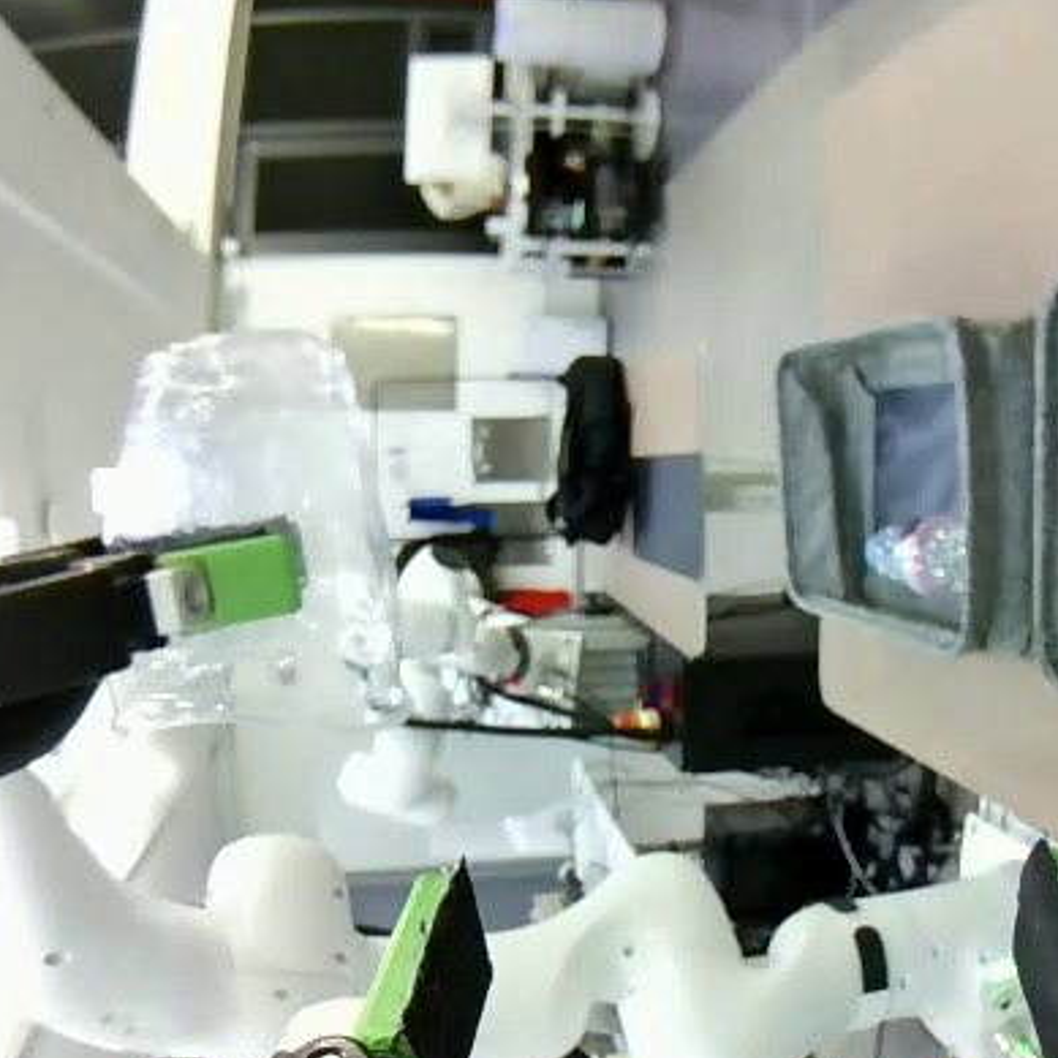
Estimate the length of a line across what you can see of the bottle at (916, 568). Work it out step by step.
Physical size ≈ 5.0 cm
Edges: (916, 523), (916, 594)
Size in pixels = 594 - 523 = 71 px
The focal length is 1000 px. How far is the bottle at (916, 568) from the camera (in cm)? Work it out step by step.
Distance from the camera = focal length × physical size / size in pixels = 1000 × 5.0 / 71 = 70.4 cm
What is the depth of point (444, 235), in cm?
535.9
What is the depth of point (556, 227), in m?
4.39
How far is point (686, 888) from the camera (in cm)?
80.9
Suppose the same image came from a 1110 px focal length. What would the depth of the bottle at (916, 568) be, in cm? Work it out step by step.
Distance from the camera = focal length × physical size / size in pixels = 1110 × 5.0 / 71 = 78.2 cm
